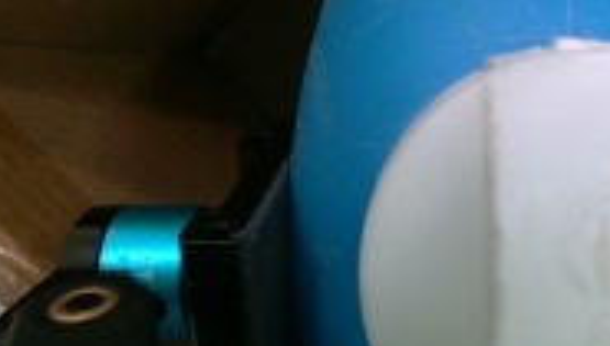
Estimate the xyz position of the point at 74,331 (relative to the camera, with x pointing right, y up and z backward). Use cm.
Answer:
(-2.1, -1.5, -7.2)

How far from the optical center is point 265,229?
85mm

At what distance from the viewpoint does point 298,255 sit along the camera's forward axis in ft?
0.296

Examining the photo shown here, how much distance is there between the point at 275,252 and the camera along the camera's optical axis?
3.45 inches

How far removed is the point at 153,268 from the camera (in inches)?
3.28

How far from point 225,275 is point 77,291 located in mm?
14

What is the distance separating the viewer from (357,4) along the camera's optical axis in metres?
0.085

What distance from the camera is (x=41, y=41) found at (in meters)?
0.145

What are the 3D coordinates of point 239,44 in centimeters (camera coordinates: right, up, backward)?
(-2.0, 4.1, -23.6)

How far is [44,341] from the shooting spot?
2.78 inches

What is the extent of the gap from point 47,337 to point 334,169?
33 millimetres

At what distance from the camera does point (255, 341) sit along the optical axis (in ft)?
0.271

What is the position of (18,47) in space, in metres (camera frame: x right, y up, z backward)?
(-0.050, 0.023, -0.139)

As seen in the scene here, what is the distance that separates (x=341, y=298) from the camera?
0.085 m

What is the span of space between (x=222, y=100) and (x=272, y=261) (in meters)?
0.134
